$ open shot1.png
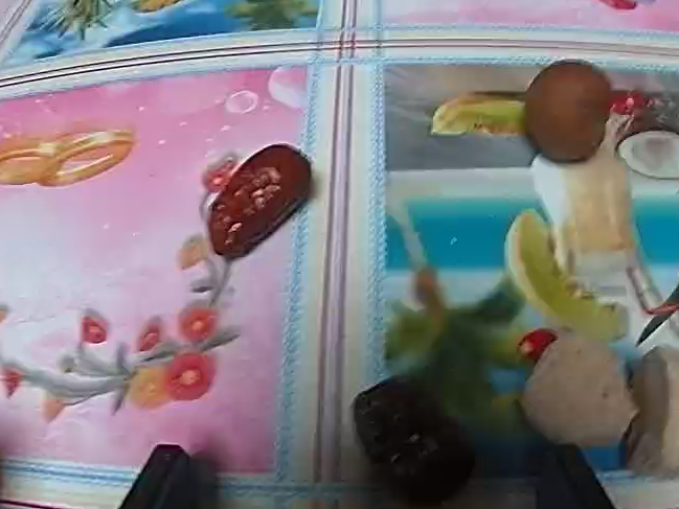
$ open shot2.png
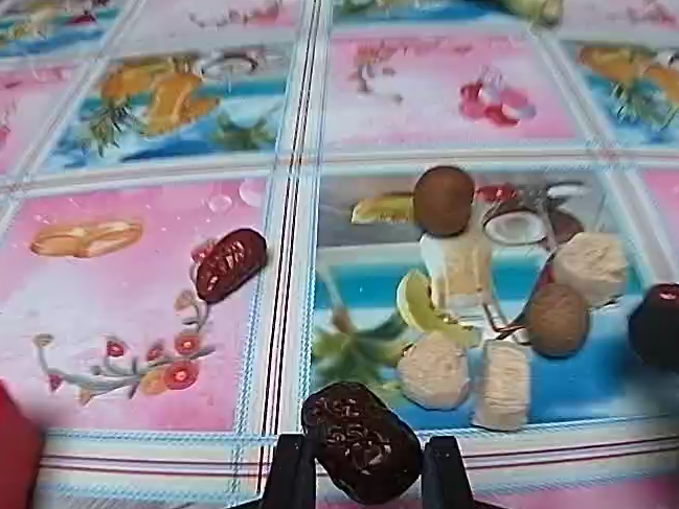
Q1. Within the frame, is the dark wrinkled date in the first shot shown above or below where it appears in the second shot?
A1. above

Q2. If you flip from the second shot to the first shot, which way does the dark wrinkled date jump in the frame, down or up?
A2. up

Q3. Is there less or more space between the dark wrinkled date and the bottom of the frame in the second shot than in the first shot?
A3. less

